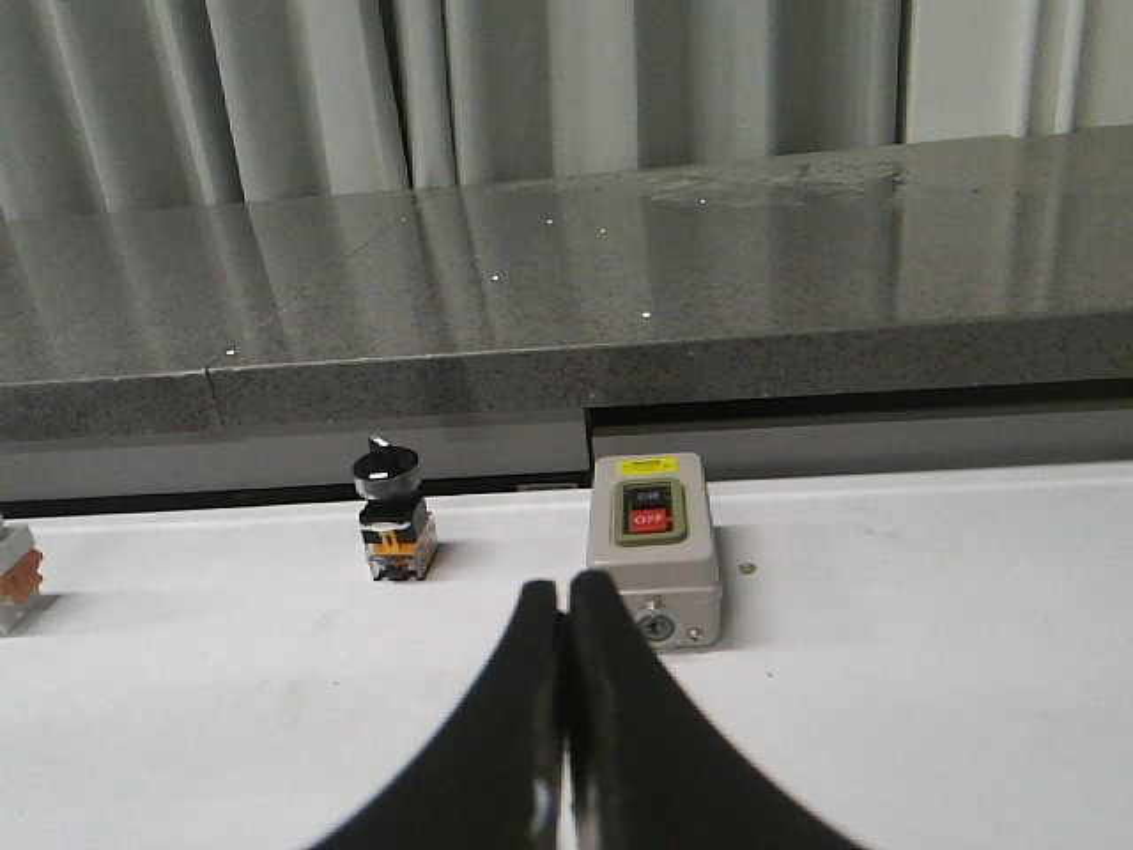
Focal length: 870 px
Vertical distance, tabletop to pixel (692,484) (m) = 0.050
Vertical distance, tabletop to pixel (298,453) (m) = 0.032
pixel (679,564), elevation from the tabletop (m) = 0.047
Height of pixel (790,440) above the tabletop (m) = 0.023
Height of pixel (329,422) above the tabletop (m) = 0.054
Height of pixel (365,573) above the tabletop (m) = 0.000
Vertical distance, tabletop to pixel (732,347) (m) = 0.088
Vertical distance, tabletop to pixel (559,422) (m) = 0.042
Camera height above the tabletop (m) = 0.264
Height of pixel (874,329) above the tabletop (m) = 0.093
